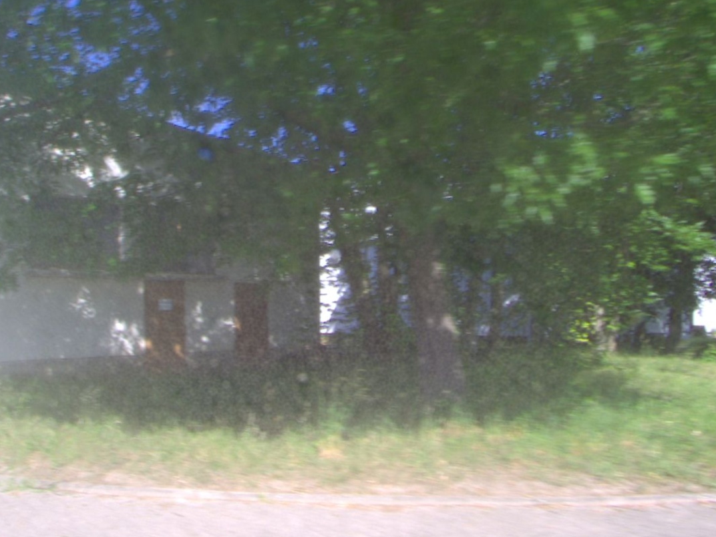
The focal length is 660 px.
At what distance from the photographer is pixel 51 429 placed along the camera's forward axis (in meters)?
6.47

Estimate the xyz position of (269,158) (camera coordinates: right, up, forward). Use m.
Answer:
(-0.78, 0.91, 5.73)

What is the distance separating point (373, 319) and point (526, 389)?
506 cm

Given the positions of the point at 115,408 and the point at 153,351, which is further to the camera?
the point at 153,351

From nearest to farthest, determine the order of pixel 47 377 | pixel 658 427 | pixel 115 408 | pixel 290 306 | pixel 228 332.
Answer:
pixel 658 427 < pixel 115 408 < pixel 47 377 < pixel 228 332 < pixel 290 306

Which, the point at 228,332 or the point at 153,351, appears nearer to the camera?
the point at 153,351

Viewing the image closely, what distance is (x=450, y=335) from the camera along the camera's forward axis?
7.28 m

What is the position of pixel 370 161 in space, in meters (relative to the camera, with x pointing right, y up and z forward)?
(0.10, 0.98, 6.43)

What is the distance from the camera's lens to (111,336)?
39.9ft

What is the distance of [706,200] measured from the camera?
6247mm

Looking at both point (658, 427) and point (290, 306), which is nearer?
point (658, 427)

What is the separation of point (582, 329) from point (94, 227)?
17934 millimetres

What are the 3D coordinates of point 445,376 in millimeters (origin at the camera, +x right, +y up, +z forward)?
(935, -1129, 7204)

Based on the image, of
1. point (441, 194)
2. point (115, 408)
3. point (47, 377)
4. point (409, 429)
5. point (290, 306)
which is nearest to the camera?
point (441, 194)

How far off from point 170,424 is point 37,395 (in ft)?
6.49

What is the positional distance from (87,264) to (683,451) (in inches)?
222

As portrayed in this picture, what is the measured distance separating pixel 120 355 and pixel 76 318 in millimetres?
1119

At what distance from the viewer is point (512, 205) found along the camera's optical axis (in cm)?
416

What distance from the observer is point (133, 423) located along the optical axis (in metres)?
6.74

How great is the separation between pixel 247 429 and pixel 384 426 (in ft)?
4.65

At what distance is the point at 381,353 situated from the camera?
43.7 ft

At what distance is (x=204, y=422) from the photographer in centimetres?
706

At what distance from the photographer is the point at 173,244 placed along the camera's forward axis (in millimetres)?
5928
